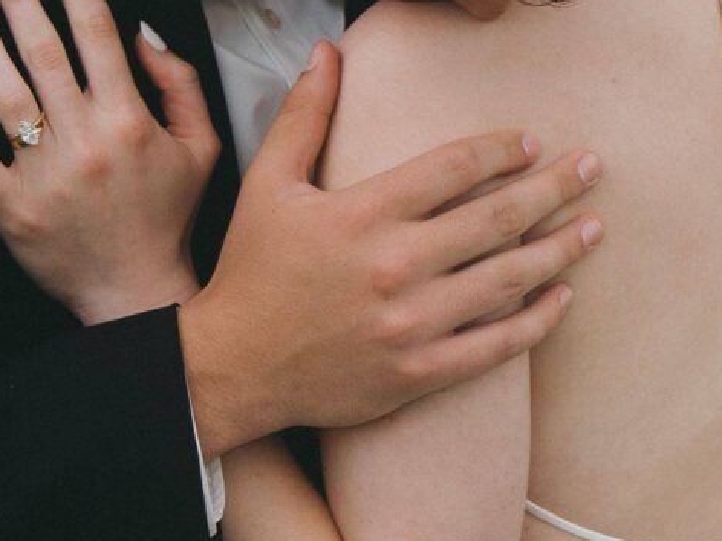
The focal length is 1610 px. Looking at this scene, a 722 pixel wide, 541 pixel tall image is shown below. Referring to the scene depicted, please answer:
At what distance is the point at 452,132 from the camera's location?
1.61 metres

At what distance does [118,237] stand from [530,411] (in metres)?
0.47

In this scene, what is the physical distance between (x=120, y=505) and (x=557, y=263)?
20.4 inches

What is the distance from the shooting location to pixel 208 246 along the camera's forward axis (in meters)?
1.85

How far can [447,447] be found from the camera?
5.39 ft

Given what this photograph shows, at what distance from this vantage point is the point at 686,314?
173 centimetres

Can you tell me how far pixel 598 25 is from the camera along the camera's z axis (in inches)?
66.4

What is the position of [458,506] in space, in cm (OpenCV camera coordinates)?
(10, 24, 163)

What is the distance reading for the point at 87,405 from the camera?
1670 mm

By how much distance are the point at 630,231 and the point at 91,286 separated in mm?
578

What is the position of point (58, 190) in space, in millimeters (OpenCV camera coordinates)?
(-315, -84, 1673)

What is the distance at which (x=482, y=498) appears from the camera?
5.37 feet

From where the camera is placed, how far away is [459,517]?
1.64m

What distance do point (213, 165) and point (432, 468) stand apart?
417 mm

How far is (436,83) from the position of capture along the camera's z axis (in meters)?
1.61

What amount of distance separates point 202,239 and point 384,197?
33 centimetres

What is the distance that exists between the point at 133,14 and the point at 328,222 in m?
0.35

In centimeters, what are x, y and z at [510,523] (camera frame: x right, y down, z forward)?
(15, 26, 166)
